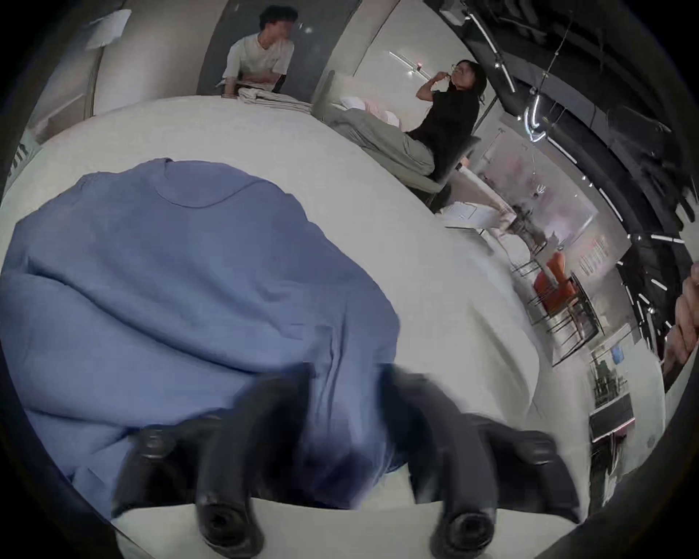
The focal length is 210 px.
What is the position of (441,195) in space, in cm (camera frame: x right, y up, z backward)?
(58.3, 53.3, -117.1)

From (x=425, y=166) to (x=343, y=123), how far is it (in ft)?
1.61

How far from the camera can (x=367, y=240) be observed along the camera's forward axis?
25.4cm

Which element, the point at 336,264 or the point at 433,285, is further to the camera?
the point at 433,285

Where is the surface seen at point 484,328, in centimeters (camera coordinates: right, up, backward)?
(20.0, -7.4, -26.1)

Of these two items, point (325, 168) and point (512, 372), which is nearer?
point (512, 372)

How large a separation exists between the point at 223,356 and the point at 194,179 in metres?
0.21

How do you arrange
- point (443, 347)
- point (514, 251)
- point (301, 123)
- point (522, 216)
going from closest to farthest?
point (443, 347) → point (301, 123) → point (514, 251) → point (522, 216)

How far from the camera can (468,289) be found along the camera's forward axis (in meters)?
0.30

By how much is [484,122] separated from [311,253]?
6178mm

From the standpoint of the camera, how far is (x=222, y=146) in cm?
26.3

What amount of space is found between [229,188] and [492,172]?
284.52 inches

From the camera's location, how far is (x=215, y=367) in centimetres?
9.7

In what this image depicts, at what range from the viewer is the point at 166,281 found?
0.10 metres

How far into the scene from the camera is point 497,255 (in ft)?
8.46

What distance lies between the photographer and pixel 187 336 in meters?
0.09

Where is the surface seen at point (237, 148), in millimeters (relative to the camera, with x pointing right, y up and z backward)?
(-195, 227, -277)

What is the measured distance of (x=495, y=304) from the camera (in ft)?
1.05

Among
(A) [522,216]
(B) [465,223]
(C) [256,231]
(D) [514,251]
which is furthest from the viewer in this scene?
(A) [522,216]

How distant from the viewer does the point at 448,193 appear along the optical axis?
117.7 cm

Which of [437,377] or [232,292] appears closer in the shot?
[232,292]

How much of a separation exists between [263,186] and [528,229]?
7199 millimetres

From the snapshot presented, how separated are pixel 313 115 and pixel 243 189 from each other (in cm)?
286.9
